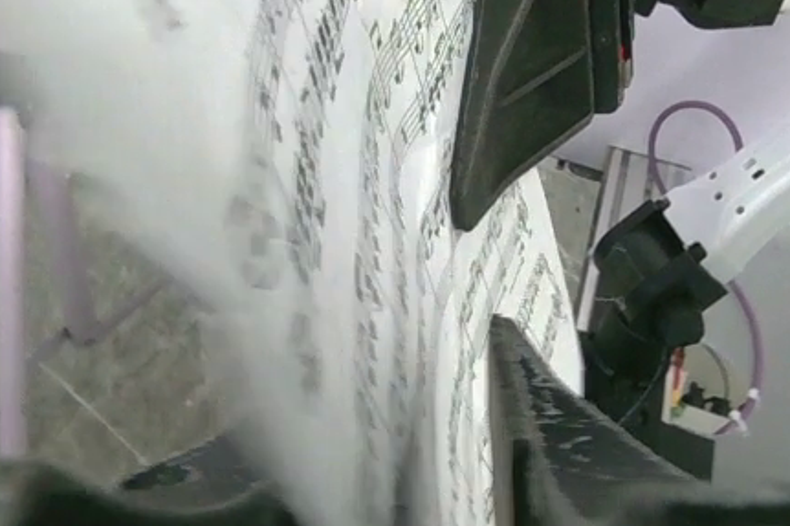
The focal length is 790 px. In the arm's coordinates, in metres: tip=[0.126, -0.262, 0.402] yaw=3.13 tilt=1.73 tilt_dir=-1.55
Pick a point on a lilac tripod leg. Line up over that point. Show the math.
Lilac tripod leg: pixel (2, 341)
Where the gripper would land: below the picture
Error right in the picture ~ -0.191 m
Error up in the picture ~ 0.150 m
Picture right, in the arm's axes = (cos(yaw), sin(yaw)) = (cos(3.13), sin(3.13)) = (-1.000, 0.012)
Picture up, in the arm's axes = (-sin(yaw), cos(yaw)) = (-0.012, -1.000)
Move = error right * picture right + error up * picture up = -0.191 * (-1.000, 0.012) + 0.150 * (-0.012, -1.000) = (0.189, -0.152) m
Goal = tip + move = (0.126, -0.262) + (0.189, -0.152) = (0.315, -0.414) m
Length of the move = sqrt(0.189**2 + (-0.152)**2) = 0.243 m
Lined up already (within 0.02 m)? 0.243 >= 0.02, so no
